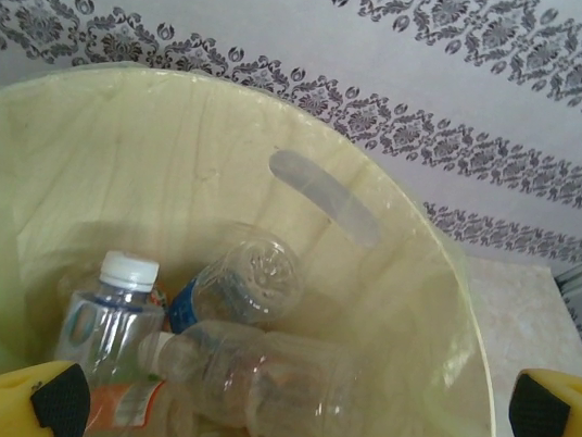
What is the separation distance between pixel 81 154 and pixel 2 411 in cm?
18.8

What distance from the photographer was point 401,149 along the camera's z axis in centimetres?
49.8

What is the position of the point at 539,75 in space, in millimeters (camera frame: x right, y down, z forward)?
(249, -143, 425)

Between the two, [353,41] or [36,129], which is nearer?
[36,129]

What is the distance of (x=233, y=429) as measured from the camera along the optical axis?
287 millimetres

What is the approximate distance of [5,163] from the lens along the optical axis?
0.20m

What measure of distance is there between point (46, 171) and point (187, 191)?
96 mm

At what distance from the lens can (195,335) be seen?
28.5 cm

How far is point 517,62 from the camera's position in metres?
0.41

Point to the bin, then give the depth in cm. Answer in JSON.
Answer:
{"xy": [412, 249], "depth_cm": 25.2}

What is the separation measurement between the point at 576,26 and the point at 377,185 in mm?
284

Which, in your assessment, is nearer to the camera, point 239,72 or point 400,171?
point 239,72

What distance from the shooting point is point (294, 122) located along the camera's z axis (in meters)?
0.26

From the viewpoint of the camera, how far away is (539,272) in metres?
0.81

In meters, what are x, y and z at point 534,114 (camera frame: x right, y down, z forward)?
(0.271, -0.115, 0.471)

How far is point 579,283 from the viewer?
83.4 cm

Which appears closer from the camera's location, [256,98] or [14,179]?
[14,179]

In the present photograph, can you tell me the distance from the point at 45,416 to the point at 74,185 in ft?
0.64
